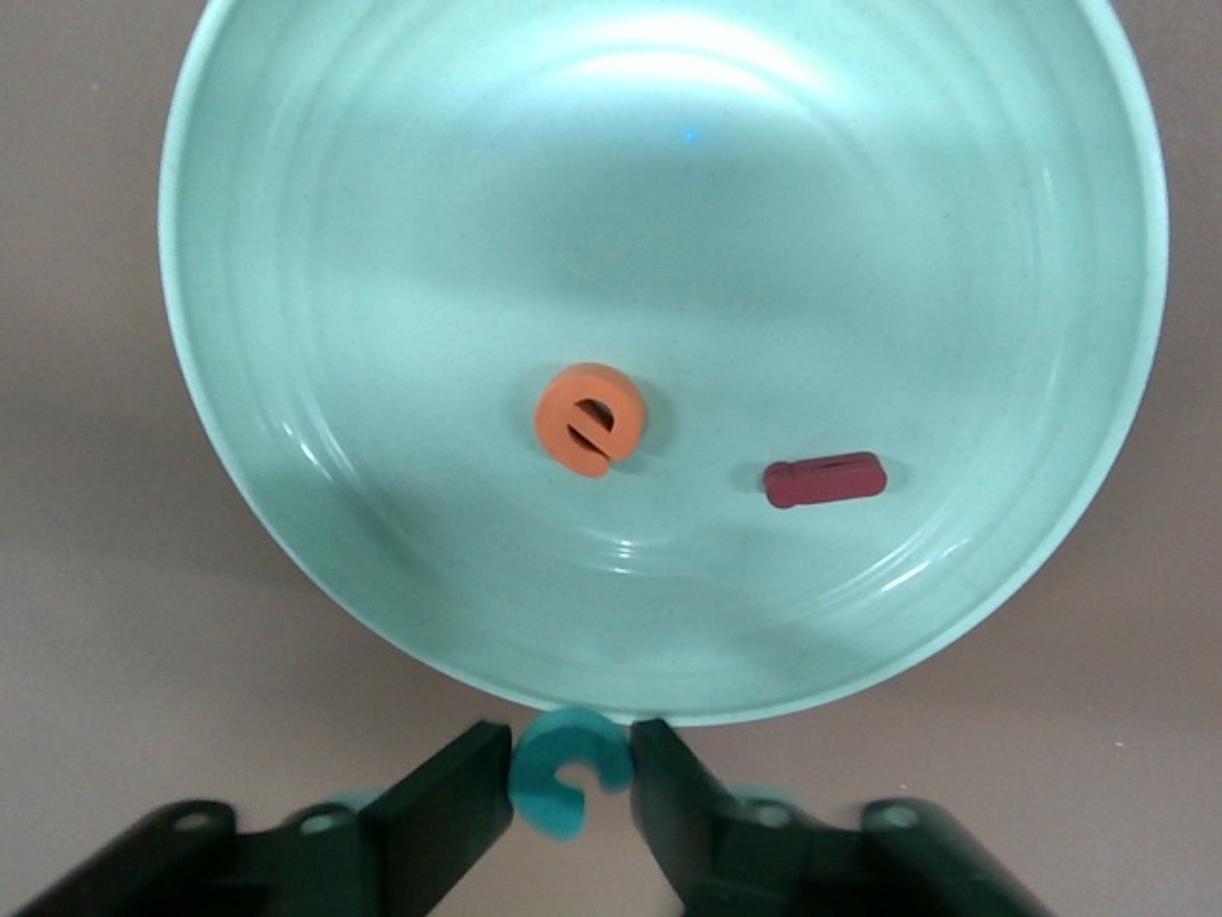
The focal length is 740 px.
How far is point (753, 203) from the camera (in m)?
0.153
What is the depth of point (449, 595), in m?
0.198
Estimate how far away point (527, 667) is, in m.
0.200
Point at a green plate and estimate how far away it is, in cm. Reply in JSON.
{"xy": [380, 287], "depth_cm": 17.0}
